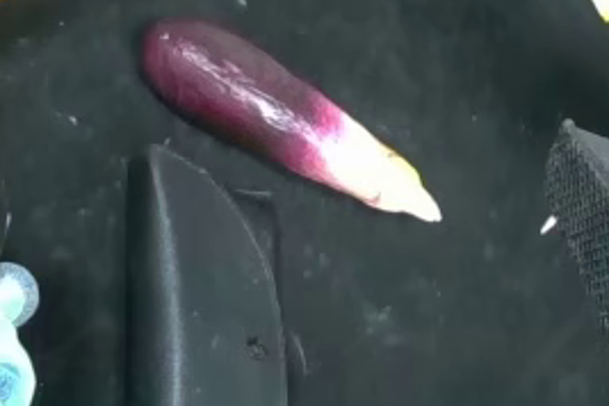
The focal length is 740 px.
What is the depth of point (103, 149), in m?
0.35
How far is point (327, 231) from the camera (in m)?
0.36
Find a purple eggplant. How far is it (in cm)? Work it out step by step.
Position in the image: (217, 78)
Endpoints: (144, 43), (421, 182)
Apparent size = sqrt((421 - 144)**2 + (182 - 43)**2) = 310 px
Physical size ~ 15.3 cm
Distance from the camera = focal length * physical size / apparent size = 740 * 15.3 / 310 = 36.5 cm
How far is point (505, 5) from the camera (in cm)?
46.5
